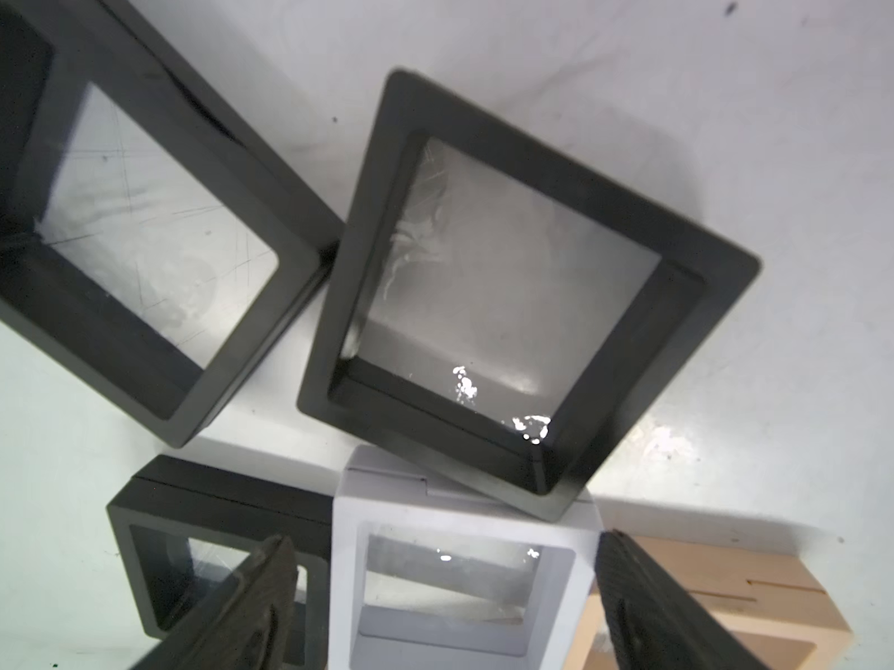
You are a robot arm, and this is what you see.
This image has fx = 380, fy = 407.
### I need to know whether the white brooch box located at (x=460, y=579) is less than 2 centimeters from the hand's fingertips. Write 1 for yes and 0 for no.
0

